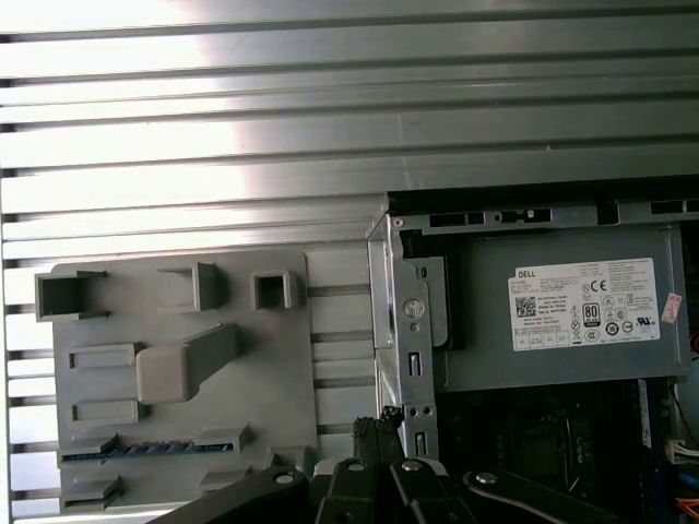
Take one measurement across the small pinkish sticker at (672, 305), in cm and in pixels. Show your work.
Real size ≈ 1.5 cm
Edges: (668, 322), (676, 293)
Size in the image = √((676 − 668)² + (322 − 293)²) = 30 px
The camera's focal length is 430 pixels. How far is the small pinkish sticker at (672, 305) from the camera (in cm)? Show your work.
Depth = focal length × real size / size in the image = 430 × 1.5 / 30 = 21.5 cm
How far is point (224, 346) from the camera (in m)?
0.34
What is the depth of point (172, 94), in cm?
38.0
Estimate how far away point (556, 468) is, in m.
0.35
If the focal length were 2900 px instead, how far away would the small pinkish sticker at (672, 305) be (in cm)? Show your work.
Depth = focal length × real size / size in the image = 2900 × 1.5 / 30 = 145.0 cm
